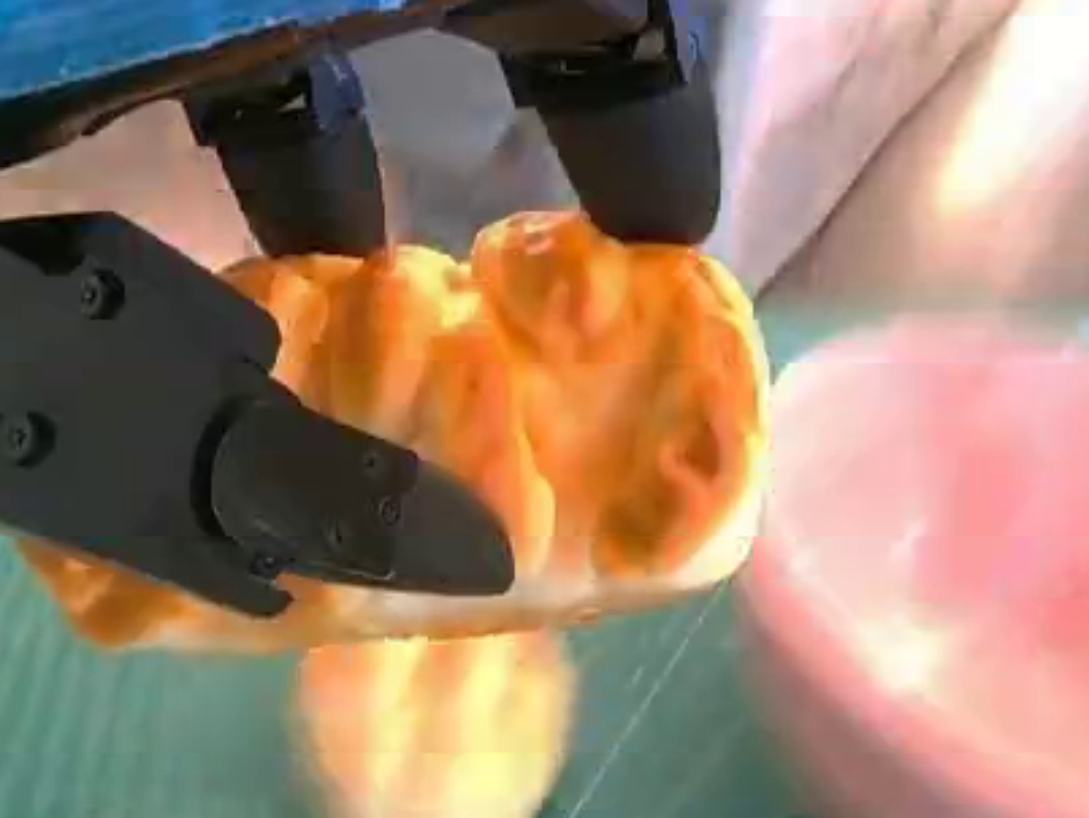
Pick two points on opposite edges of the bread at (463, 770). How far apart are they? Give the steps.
Actual size ≈ 6.6 cm
Opposite edges: (301, 780), (560, 765)
Size in pixels = sqrt((560 - 301)^2 + (780 - 765)^2) = 259 px
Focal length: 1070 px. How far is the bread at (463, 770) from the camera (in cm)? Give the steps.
Depth = focal length * actual size / size in pixels = 1070 * 6.6 / 259 = 27.3 cm
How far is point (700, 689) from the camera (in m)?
0.335
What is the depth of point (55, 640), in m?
0.323
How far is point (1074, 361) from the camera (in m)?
0.347
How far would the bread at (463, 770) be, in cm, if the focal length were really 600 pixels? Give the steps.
Depth = focal length * actual size / size in pixels = 600 * 6.6 / 259 = 15.3 cm
